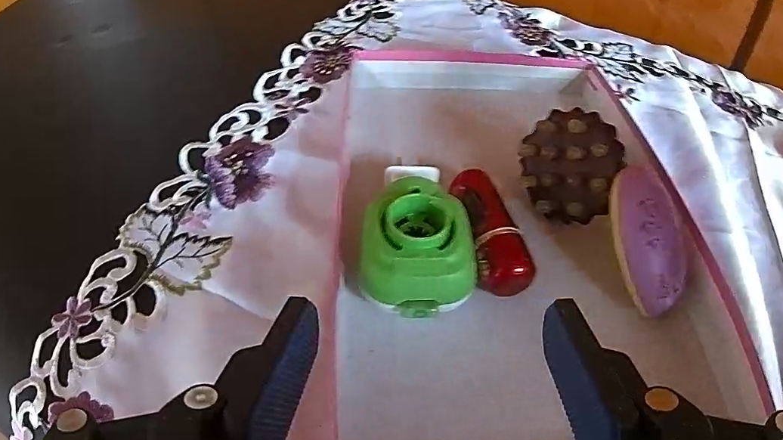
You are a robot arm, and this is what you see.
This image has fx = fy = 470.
Operator: how wide would u say the green plug at (x=417, y=243) is
(in inches)
Robot: About 1.9 in
Operator: Measure how far the green plug at (x=417, y=243) and the red tube at (x=506, y=264) are from each other. (in inches)
Robot: About 1.7 in
Operator: Let me know the depth of the green plug at (x=417, y=243). (in inches)
Robot: About 7.5 in
